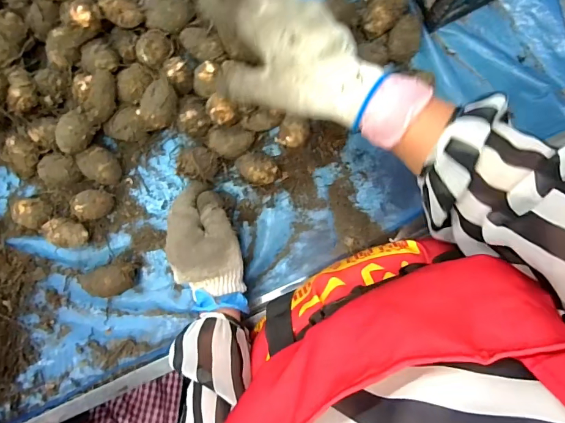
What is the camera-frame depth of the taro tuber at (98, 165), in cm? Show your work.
Edge pixels: (77, 165), (121, 165)
Physical span across the line of sight ≈ 5.0 cm
Span in the image = 121 - 77 = 44 px
Focal length ≈ 410 px
Distance = focal length * physical span / span in the image = 410 * 5.0 / 44 = 46.6 cm
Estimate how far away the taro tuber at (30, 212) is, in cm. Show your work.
Edge pixels: (10, 214), (50, 214)
Physical span across the line of sight ≈ 4.6 cm
Span in the image = 50 - 10 = 40 px
Distance = focal length * physical span / span in the image = 410 * 4.6 / 40 = 47.1 cm
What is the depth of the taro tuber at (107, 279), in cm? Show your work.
Edge pixels: (81, 286), (136, 269)
Physical span across the line of sight ≈ 6.9 cm
Span in the image = sqrt((136 - 81)^2 + (286 - 269)^2) = 58 px
Distance = focal length * physical span / span in the image = 410 * 6.9 / 58 = 48.8 cm
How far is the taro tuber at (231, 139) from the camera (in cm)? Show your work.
Edge pixels: (206, 141), (253, 141)
Physical span across the line of sight ≈ 5.3 cm
Span in the image = 253 - 206 = 47 px
Distance = focal length * physical span / span in the image = 410 * 5.3 / 47 = 46.2 cm
